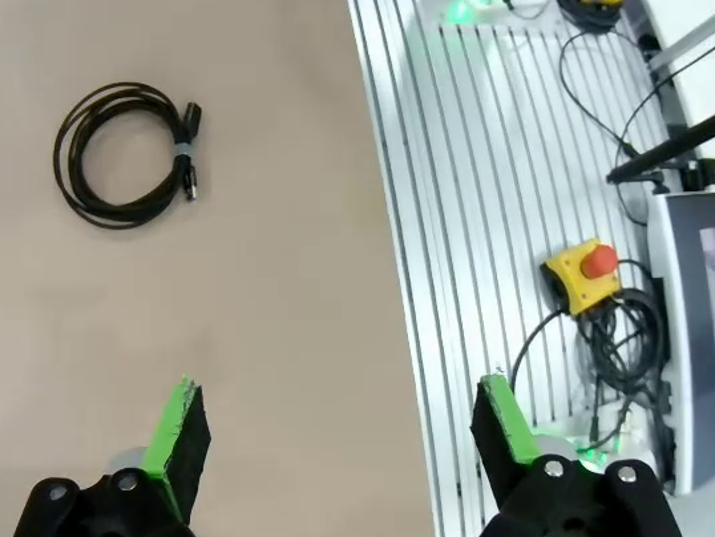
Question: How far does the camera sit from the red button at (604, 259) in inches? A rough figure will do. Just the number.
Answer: 21

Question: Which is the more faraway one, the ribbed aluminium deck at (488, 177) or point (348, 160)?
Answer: ribbed aluminium deck at (488, 177)

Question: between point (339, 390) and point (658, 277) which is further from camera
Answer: point (658, 277)

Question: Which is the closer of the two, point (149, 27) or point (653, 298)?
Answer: point (149, 27)

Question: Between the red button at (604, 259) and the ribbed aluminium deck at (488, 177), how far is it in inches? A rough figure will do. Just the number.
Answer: 8

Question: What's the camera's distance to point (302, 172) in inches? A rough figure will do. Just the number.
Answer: 18

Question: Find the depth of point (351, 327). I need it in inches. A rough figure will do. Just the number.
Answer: 17

